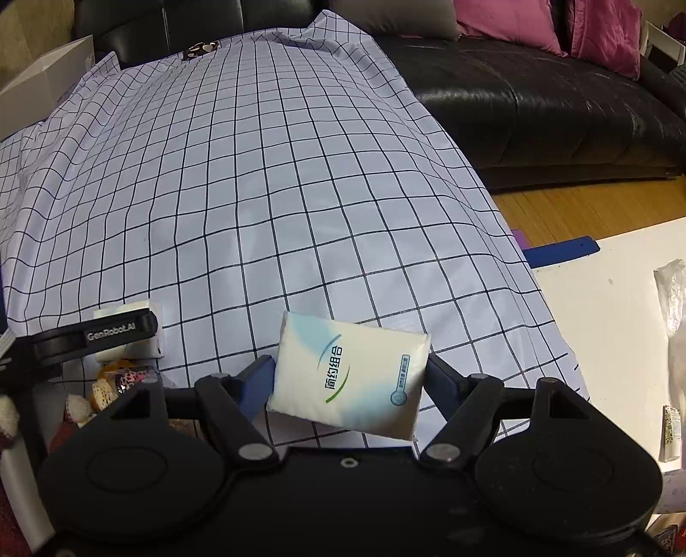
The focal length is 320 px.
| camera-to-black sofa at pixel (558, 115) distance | 541 millimetres |
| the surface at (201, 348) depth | 245 millimetres |
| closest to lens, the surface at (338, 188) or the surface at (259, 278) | The surface at (259, 278) |
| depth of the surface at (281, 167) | 326 millimetres |
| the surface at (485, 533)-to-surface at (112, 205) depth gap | 265 millimetres |
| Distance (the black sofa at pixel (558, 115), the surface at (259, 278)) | 718 millimetres |
